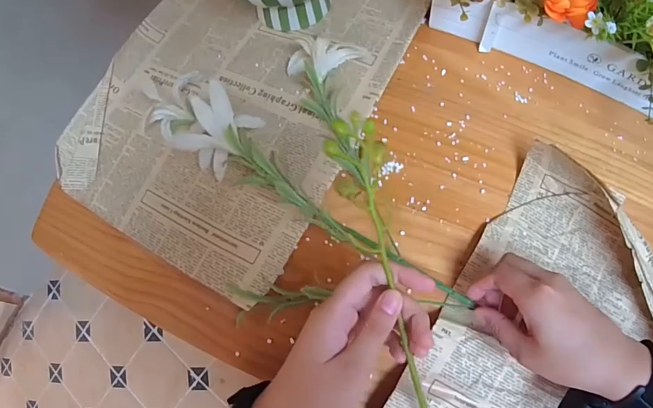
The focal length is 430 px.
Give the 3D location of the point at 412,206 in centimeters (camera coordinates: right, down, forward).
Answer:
(8.5, 0.2, 41.7)

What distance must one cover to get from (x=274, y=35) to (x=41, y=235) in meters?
0.396

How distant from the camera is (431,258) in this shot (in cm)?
40.1

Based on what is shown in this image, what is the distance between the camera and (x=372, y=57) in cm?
47.4

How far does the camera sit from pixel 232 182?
443 mm

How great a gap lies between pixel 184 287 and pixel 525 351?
31.9cm

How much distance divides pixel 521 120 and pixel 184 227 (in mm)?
387

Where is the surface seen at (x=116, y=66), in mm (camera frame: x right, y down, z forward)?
(-286, -187, 505)

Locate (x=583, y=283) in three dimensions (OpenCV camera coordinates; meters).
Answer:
(0.257, 0.079, 0.365)

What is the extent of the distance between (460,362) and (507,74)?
33.1 cm

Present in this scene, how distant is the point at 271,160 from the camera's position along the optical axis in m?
0.440

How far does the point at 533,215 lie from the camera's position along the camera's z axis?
39.7cm

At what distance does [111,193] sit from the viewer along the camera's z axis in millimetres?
461

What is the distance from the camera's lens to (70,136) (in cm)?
46.6

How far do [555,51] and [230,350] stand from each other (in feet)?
1.591

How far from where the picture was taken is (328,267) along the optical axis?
1.301 feet

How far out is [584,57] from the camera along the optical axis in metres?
0.406
